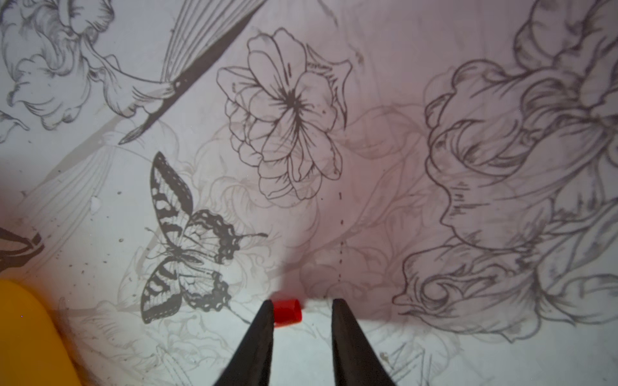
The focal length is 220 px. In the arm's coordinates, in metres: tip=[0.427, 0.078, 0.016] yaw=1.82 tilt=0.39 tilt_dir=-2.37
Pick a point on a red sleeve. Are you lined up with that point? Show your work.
Red sleeve: pixel (287, 312)
Going straight down, the gripper lands at: (307, 303)
Error right in the picture ≈ -0.009 m
Error up in the picture ≈ -0.003 m
Picture right, in the arm's axes = (cos(yaw), sin(yaw)) = (cos(1.82), sin(1.82)) = (-0.247, 0.969)
Picture up, in the arm's axes = (-sin(yaw), cos(yaw)) = (-0.969, -0.247)
Move = error right * picture right + error up * picture up = -0.009 * (-0.247, 0.969) + (-0.003) * (-0.969, -0.247) = (0.005, -0.008) m
Goal = tip + move = (0.427, 0.078) + (0.005, -0.008) = (0.432, 0.070) m
Distance to move = sqrt(0.005^2 + (-0.008)^2) = 0.009 m
Lined up (within 0.02 m)? 0.009 < 0.02, so yes
